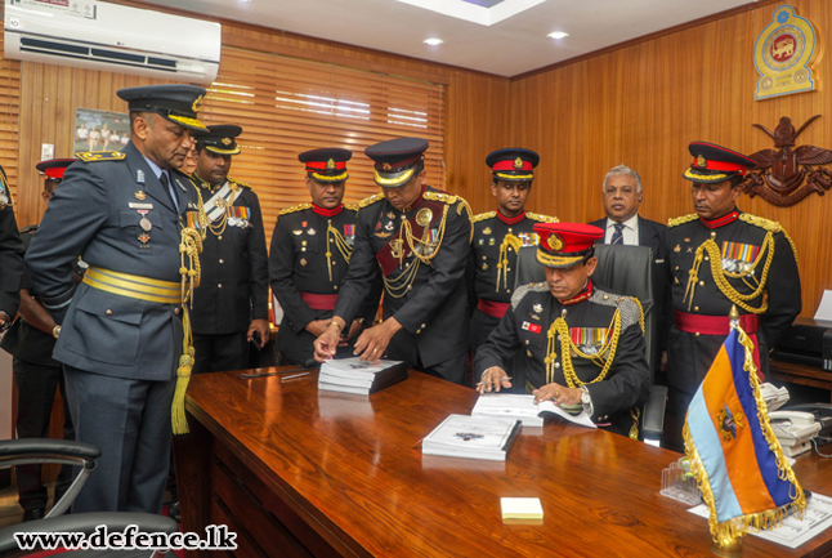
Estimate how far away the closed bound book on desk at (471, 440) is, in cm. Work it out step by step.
Opposite edges: (429, 432), (513, 439)
Physical size ≈ 20.7 cm
Apparent size = √((513 − 429)² + (439 − 432)²) = 84 px
Focal length ≈ 600 px
Depth = focal length × physical size / apparent size = 600 × 20.7 / 84 = 147.9 cm
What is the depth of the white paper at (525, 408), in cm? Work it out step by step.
Opposite edges: (471, 413), (595, 424)
Physical size ≈ 35.4 cm
Apparent size = √((595 − 471)² + (424 − 413)²) = 124 px
Depth = focal length × physical size / apparent size = 600 × 35.4 / 124 = 171.3 cm
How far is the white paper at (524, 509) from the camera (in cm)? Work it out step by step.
Opposite edges: (500, 508), (542, 508)
Physical size ≈ 7.8 cm
Apparent size = 542 − 500 = 42 px
Depth = focal length × physical size / apparent size = 600 × 7.8 / 42 = 111.4 cm
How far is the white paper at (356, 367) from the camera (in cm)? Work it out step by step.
Opposite edges: (319, 371), (403, 362)
Physical size ≈ 30.2 cm
Apparent size = √((403 − 319)² + (371 − 362)²) = 84 px
Depth = focal length × physical size / apparent size = 600 × 30.2 / 84 = 215.7 cm
